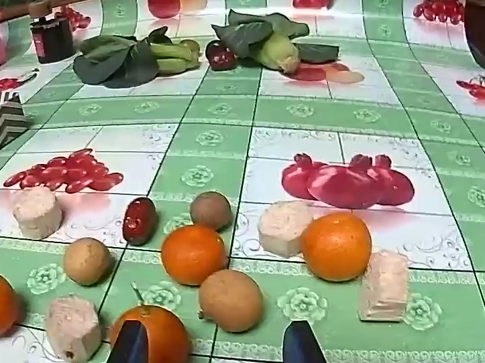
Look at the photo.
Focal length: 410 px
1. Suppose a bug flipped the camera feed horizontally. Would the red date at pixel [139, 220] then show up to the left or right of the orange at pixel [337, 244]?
right
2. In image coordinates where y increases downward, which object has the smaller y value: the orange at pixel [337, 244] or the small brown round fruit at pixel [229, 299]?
the orange
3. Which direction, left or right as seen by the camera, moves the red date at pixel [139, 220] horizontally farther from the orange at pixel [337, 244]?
left
